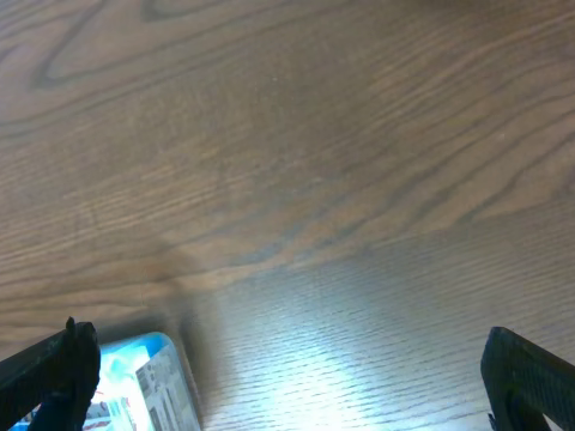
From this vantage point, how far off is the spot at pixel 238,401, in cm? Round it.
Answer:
Its depth is about 35 cm.
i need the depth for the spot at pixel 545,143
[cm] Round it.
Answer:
Its depth is about 28 cm.
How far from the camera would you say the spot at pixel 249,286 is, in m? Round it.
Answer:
Roughly 0.34 m.
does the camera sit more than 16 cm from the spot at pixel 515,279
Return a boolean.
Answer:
true
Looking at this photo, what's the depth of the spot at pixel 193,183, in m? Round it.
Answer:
About 0.35 m from the camera.
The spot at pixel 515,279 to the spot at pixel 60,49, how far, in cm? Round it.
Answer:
I get 45 cm.
